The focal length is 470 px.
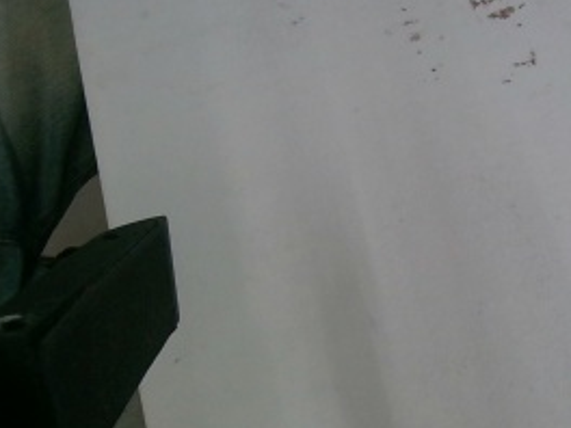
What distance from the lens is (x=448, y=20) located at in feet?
0.837

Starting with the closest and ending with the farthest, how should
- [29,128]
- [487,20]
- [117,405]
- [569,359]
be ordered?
[117,405] < [569,359] < [487,20] < [29,128]

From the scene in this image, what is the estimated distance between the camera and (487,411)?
20.6cm

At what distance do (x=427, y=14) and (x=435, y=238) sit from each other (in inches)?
5.14

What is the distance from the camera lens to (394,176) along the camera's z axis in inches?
9.34

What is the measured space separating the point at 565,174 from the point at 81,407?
0.240 m

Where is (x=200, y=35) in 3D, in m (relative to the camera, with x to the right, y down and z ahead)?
(-0.046, -0.099, 0.269)

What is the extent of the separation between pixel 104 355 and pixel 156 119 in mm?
202

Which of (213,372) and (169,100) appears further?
(169,100)

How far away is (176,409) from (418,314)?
0.119m

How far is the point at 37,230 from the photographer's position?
17.60 inches

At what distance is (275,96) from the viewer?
10.04 inches

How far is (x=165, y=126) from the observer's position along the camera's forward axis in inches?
10.14

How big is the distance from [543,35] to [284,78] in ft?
0.490

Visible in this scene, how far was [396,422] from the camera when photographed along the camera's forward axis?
21.0cm

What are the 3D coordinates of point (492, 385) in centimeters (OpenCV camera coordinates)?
(9.6, 8.0, 20.8)

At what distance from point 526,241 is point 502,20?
128 mm

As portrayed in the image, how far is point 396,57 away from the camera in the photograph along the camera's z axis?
253 mm

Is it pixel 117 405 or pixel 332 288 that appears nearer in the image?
pixel 117 405

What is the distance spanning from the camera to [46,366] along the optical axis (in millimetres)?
62

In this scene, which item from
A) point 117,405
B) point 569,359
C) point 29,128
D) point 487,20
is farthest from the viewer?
point 29,128

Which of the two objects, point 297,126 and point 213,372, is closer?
point 213,372

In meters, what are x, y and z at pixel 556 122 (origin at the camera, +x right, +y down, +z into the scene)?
(0.146, -0.050, 0.234)
